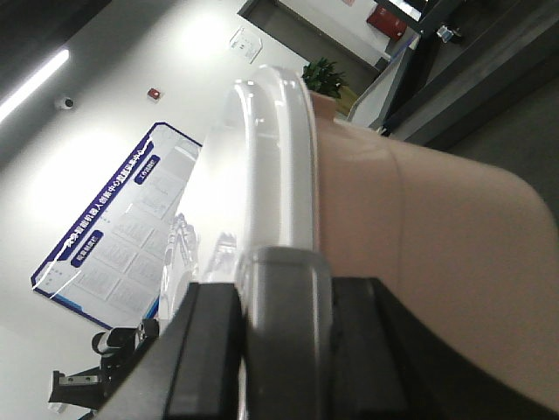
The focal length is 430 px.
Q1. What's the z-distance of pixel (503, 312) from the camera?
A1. Maybe 16.3 cm.

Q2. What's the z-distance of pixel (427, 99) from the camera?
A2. Maybe 100.7 cm.

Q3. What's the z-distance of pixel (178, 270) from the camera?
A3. Maybe 27.3 cm.

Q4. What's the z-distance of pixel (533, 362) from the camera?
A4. Maybe 16.3 cm.

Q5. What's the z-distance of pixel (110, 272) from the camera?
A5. Maybe 308.3 cm.

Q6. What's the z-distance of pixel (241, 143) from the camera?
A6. Maybe 20.2 cm.

